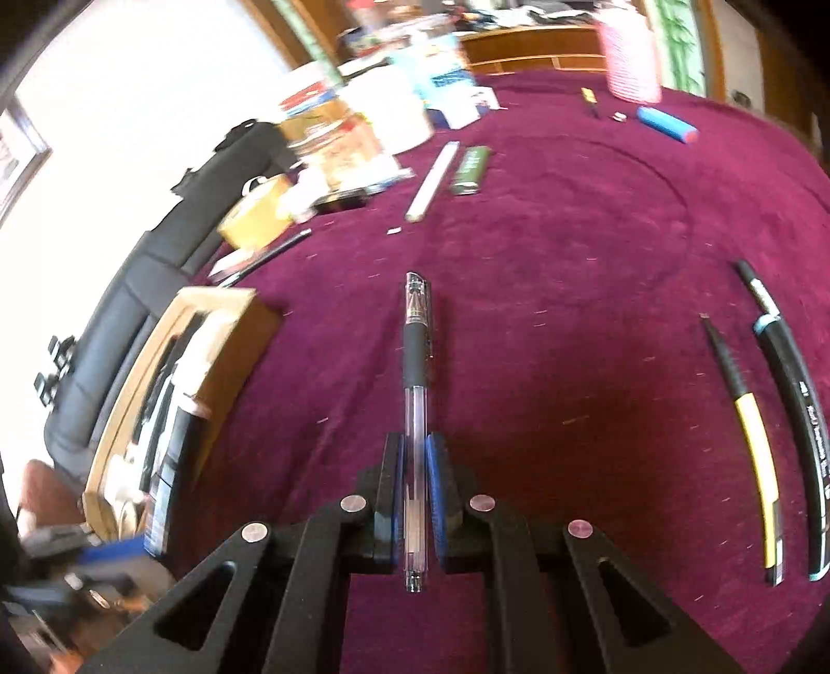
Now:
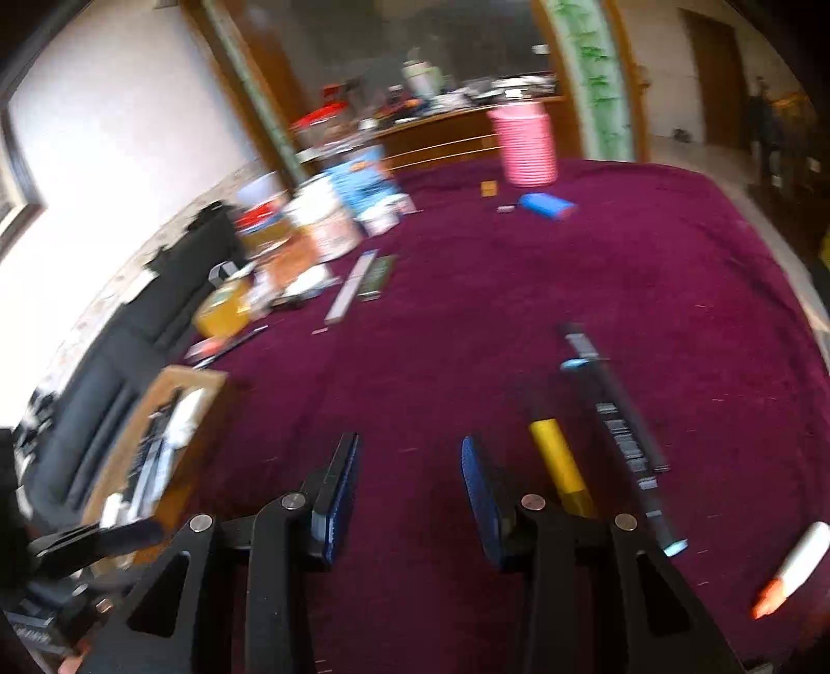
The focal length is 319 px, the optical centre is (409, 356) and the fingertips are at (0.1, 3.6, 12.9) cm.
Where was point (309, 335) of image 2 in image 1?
[375, 238]
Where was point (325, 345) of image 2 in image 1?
[402, 250]
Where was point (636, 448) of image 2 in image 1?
[822, 446]
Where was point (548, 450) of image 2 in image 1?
[751, 436]
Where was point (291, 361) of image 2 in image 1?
[351, 271]
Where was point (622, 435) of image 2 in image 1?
[814, 427]
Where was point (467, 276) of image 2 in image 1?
[590, 179]
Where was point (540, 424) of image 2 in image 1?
[742, 402]
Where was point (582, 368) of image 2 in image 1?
[773, 329]
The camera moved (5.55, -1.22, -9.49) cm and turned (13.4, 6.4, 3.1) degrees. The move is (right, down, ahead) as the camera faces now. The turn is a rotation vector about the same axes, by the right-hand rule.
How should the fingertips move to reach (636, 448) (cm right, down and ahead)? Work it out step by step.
Match in image 1: (822, 446)
Lens distortion: too large to triangulate
Depth ≈ 14.4 cm
Right of the camera ≈ 13.1 cm
Down from the camera ≈ 5.3 cm
Offset = (right, down, depth) − fingertips = (13.1, 5.3, 14.4) − (0.1, 3.6, 12.9) = (13.0, 1.7, 1.5) cm
Would the fingertips close on that exact spot? no
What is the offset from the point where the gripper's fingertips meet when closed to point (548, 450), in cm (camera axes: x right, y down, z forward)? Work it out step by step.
Match in image 1: (751, 436)
Lens distortion: too large to triangulate
Depth ≈ 17.3 cm
Right of the camera ≈ 8.3 cm
Down from the camera ≈ 5.6 cm
Offset = (right, down, depth) − fingertips = (8.3, 5.6, 17.3) − (0.1, 3.6, 12.9) = (8.2, 2.0, 4.4) cm
Would the fingertips close on that exact spot? no
